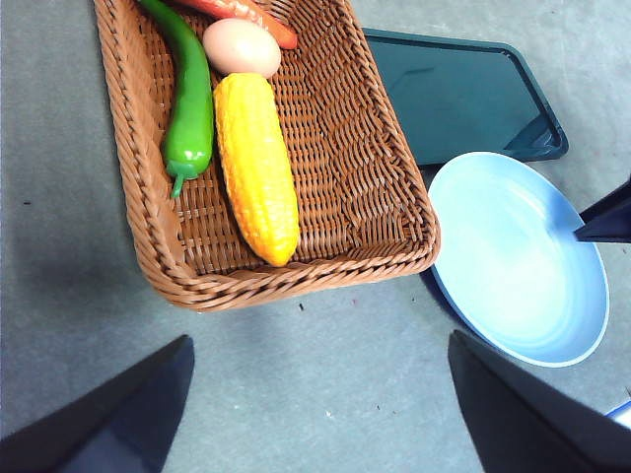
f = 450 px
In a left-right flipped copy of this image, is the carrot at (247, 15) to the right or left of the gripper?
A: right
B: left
A: right

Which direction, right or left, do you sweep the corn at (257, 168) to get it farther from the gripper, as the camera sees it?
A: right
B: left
B: left

